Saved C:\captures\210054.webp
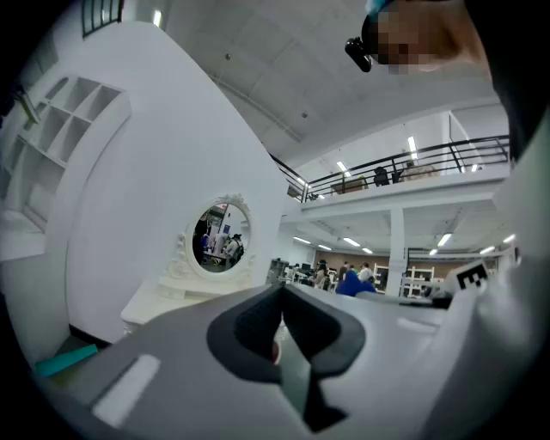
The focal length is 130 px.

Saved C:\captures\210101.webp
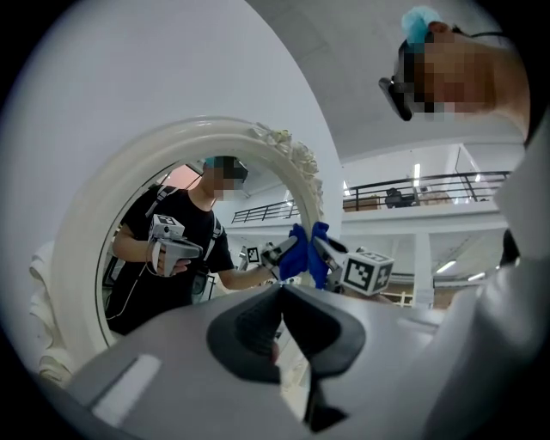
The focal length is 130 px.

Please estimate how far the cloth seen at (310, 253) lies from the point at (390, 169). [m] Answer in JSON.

{"estimate_m": 4.62}

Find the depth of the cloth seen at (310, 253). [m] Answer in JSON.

{"estimate_m": 0.35}

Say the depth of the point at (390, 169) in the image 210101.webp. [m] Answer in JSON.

{"estimate_m": 3.10}

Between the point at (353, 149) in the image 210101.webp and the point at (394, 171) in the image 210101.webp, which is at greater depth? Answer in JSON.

{"estimate": "point at (353, 149) in the image 210101.webp"}

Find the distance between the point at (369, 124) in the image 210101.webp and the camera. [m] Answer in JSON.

{"estimate_m": 2.64}

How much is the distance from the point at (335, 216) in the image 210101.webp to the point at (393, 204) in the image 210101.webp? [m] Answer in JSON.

{"estimate_m": 3.24}

